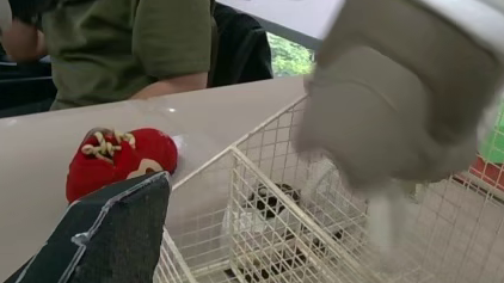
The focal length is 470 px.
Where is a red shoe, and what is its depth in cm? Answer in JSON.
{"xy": [110, 155], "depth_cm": 44.3}
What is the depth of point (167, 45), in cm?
87.2
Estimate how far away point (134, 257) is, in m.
0.082
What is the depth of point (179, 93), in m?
0.794
